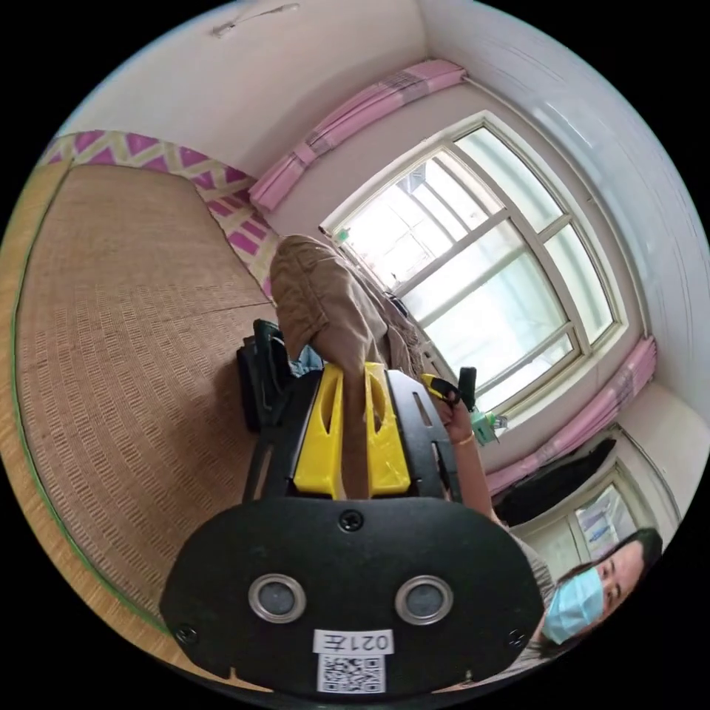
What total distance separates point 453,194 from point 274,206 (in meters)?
1.476

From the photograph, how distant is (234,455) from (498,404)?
1.995 metres

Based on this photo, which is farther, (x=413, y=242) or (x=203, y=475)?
(x=413, y=242)

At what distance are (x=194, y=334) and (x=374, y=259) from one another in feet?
4.646

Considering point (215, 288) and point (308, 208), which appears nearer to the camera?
point (215, 288)

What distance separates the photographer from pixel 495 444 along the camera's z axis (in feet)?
5.087

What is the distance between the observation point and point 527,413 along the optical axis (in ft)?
4.742

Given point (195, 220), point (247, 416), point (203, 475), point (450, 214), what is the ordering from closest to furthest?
point (203, 475) < point (247, 416) < point (195, 220) < point (450, 214)

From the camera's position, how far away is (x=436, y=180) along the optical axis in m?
1.224

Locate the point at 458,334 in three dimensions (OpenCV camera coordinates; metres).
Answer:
(0.815, -0.212, 1.567)

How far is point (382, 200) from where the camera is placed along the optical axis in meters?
1.378

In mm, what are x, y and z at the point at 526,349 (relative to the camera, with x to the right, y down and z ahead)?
(1428, -96, 1428)

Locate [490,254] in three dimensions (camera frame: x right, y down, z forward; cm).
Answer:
(102.8, -82.2, 130.1)

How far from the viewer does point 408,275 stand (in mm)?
1527

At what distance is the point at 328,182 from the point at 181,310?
59.03 inches

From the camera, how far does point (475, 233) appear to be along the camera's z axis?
125.6 centimetres

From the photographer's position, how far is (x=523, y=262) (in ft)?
4.059

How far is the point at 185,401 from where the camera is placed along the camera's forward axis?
1.311 ft

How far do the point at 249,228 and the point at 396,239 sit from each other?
110.7cm

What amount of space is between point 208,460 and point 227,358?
32.0 cm

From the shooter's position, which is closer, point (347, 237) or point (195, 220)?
point (195, 220)

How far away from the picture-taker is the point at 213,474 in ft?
1.180

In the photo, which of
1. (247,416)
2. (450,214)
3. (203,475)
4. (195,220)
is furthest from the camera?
(450,214)
